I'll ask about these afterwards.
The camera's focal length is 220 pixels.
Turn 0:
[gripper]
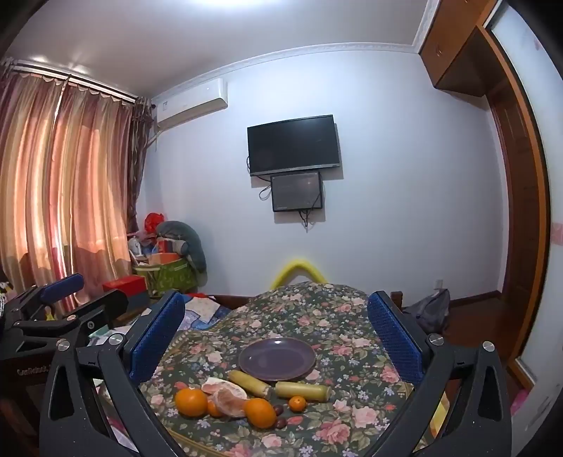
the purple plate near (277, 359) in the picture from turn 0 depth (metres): 0.5
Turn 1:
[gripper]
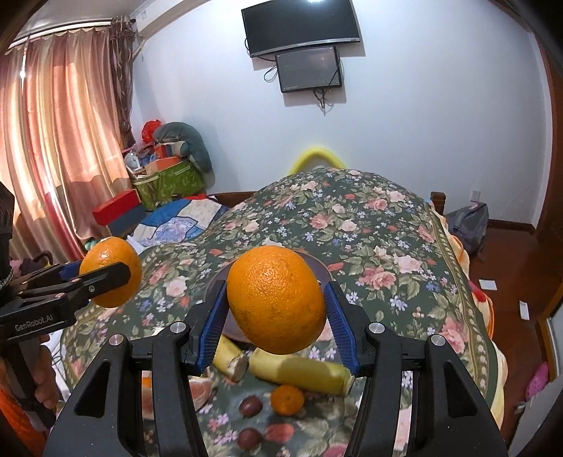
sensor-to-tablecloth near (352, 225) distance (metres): 0.5
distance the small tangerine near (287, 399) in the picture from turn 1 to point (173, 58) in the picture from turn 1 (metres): 2.2
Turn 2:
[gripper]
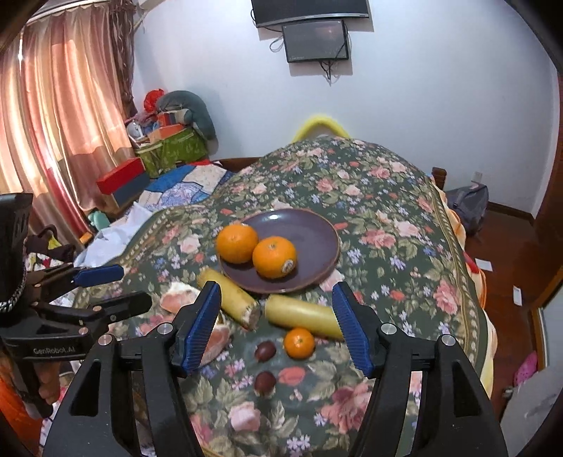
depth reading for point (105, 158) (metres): 1.3
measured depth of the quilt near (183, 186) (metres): 1.0
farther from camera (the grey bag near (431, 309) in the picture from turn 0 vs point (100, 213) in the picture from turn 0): point (100, 213) in the picture from turn 0
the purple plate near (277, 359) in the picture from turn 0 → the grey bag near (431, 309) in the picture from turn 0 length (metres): 1.3
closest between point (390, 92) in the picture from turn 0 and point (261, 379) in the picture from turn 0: point (261, 379) in the picture from turn 0
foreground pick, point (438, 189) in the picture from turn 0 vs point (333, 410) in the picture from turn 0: point (333, 410) in the picture from turn 0
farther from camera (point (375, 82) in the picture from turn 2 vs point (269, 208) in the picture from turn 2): point (375, 82) in the picture from turn 2
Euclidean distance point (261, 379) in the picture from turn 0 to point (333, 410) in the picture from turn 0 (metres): 0.2
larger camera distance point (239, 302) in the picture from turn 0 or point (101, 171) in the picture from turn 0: point (101, 171) in the picture from turn 0
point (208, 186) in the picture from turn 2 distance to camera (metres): 1.0
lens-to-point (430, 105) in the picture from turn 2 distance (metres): 1.0
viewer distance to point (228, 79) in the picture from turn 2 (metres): 1.3
